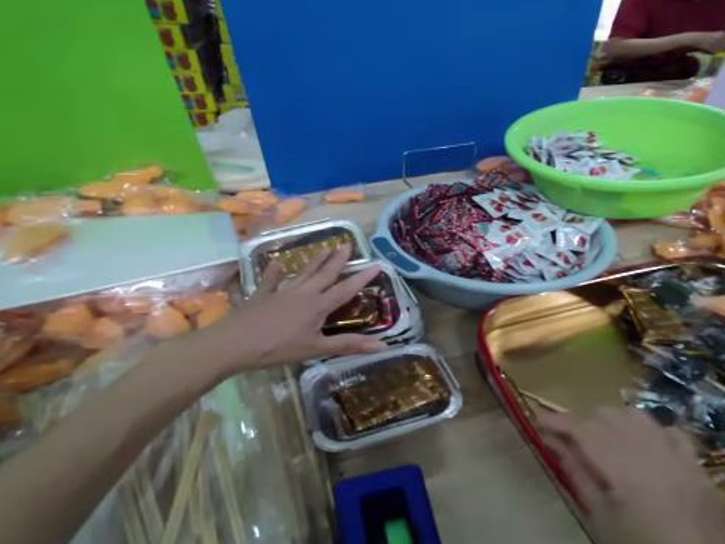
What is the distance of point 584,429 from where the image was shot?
0.270 m

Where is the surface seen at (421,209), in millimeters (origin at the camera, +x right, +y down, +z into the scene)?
(80, -110, 600)

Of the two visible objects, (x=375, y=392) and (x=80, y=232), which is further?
(x=80, y=232)

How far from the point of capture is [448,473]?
1.347 ft

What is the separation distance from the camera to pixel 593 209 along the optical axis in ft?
1.759

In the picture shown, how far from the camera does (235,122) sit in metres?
0.807

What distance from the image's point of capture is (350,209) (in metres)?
0.779

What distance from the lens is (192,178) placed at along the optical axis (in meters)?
0.747

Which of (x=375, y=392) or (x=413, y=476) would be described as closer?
(x=413, y=476)

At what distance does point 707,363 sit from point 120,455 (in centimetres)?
49.6

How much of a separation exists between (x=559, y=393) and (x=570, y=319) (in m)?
0.132

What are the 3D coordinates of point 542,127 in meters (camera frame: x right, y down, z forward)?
(0.262, -0.278, 0.611)

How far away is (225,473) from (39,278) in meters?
0.331

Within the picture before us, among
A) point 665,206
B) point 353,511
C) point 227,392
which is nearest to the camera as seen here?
point 353,511

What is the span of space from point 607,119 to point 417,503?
0.653 m

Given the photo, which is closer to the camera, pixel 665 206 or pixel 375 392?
pixel 375 392

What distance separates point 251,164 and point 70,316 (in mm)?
408

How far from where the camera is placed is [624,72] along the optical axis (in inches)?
62.24

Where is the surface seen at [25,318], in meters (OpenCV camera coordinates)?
(-0.347, 0.057, 0.561)

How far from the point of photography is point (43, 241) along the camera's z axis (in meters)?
0.535

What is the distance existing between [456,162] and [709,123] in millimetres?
424

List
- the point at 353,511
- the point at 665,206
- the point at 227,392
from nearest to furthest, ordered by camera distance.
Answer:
the point at 353,511 → the point at 227,392 → the point at 665,206

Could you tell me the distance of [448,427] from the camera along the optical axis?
17.35 inches
